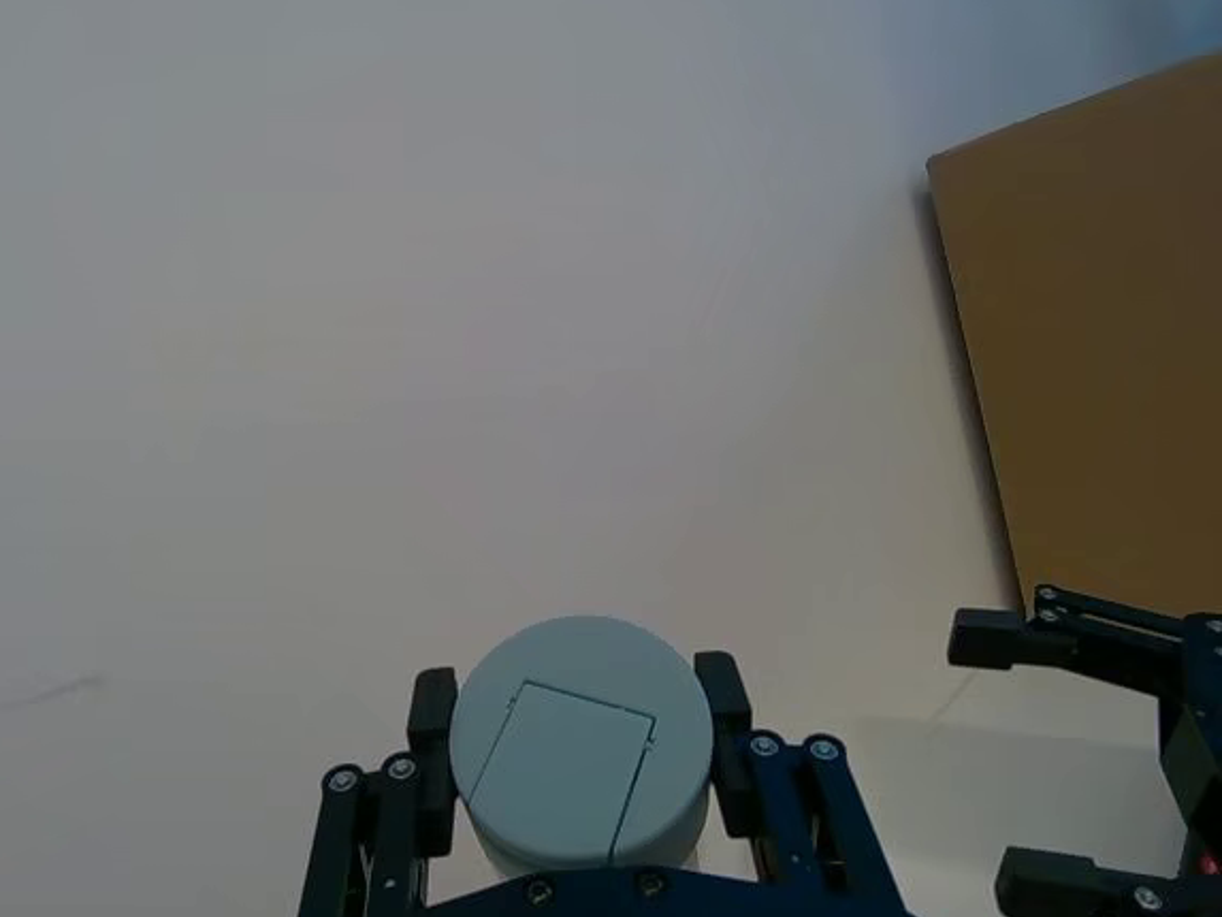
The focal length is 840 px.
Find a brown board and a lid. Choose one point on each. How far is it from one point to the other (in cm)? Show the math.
Brown board: pixel (1116, 346), depth ≈ 77.0 cm
Lid: pixel (572, 770), depth ≈ 16.9 cm
Difference in the image plane ≈ 54.2 cm
Depth difference = 77.0 − 16.9 = 60.1 cm
Straight-line distance = √(difference in the image plane² + depth difference²) = √(54.2² + 60.1²) = 80.9 cm
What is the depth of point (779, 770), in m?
0.165
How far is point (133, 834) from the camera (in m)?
0.362
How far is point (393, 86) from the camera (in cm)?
49.0
